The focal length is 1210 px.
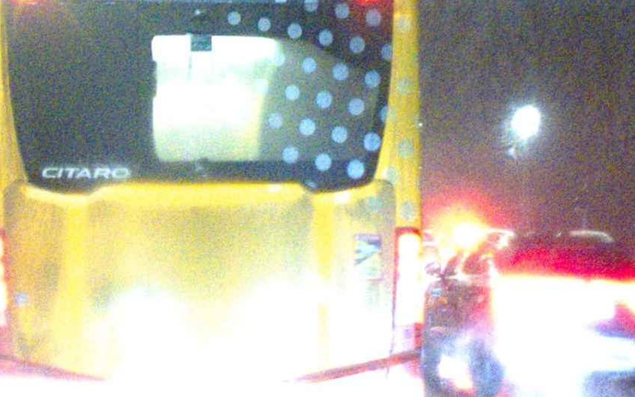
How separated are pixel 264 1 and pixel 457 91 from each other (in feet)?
3.69

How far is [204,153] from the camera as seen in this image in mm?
6496

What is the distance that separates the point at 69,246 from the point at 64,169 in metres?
0.39

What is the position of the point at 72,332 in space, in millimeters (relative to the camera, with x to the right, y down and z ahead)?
(-1311, 683, 6396)

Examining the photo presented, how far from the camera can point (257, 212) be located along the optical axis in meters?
6.50

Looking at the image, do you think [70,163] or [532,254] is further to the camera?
[532,254]

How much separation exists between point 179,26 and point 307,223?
47.9 inches

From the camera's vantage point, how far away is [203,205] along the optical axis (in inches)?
255

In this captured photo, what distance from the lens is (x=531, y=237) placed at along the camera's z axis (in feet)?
37.8

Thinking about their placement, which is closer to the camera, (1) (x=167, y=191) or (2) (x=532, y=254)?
(1) (x=167, y=191)

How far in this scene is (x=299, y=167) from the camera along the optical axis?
260 inches

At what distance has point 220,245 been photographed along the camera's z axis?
6.49 metres

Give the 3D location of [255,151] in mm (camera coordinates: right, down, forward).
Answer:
(-335, -244, 6532)

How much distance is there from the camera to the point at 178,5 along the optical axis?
21.2 feet

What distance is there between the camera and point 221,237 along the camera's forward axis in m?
6.48

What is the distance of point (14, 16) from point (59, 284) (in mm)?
1403

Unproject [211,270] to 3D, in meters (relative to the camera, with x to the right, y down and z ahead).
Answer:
(-0.57, 0.37, 6.48)

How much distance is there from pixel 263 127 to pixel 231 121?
18cm

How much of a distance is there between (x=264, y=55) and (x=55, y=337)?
1831 mm

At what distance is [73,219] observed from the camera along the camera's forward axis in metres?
6.42

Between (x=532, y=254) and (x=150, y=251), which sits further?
(x=532, y=254)
